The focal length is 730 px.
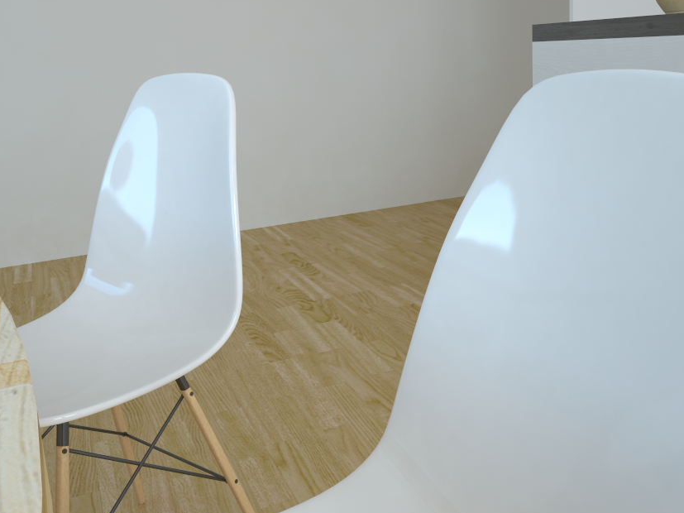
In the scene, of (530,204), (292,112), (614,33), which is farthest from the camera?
(292,112)

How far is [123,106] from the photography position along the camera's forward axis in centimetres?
351

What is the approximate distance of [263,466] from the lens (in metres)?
1.72

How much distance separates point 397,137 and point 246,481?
2.76 meters

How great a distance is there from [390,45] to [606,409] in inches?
143

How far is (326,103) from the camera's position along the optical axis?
3.90m

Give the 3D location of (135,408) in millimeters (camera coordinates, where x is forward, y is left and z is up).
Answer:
(2032, 563, -412)

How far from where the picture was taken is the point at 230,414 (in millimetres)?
1962

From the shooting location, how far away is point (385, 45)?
155 inches

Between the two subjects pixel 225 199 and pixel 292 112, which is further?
pixel 292 112

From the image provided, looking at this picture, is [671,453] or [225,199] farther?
[225,199]

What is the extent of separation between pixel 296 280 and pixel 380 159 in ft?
4.36

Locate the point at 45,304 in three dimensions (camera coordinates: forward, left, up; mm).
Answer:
(2930, 1179, -187)

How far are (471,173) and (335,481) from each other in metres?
2.99

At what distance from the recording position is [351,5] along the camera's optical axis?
150 inches

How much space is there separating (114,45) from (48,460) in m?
2.24

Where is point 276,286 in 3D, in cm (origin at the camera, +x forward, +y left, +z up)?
(296, 26, -12)

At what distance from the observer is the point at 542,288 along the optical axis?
63 centimetres

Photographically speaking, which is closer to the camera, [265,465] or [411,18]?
[265,465]

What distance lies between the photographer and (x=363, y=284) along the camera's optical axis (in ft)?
9.57

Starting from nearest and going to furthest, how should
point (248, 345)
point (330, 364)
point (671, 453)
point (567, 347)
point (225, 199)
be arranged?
point (671, 453)
point (567, 347)
point (225, 199)
point (330, 364)
point (248, 345)

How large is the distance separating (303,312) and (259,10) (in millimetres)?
1774

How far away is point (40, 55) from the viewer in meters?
3.32
